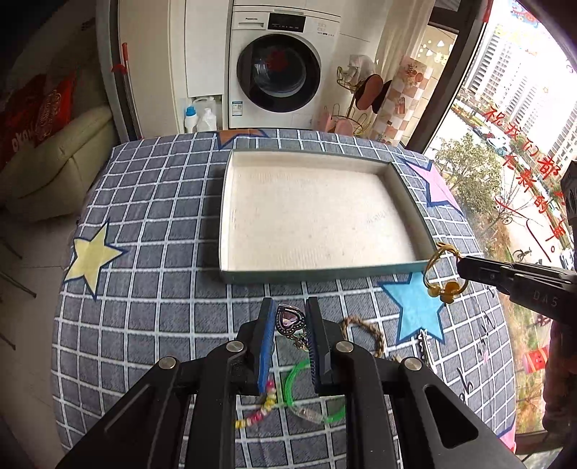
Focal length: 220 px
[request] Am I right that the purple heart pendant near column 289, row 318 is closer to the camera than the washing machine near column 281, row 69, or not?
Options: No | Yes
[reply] Yes
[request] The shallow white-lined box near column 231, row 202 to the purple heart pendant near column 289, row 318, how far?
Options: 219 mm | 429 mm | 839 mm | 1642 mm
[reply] 219 mm
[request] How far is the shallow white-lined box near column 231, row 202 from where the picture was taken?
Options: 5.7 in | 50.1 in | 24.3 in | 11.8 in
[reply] 11.8 in
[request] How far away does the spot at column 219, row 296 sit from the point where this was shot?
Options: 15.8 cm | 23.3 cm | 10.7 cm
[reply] 23.3 cm
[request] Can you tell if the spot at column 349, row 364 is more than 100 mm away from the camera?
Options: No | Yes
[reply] No
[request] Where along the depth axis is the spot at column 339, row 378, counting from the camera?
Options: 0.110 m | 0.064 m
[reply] 0.064 m
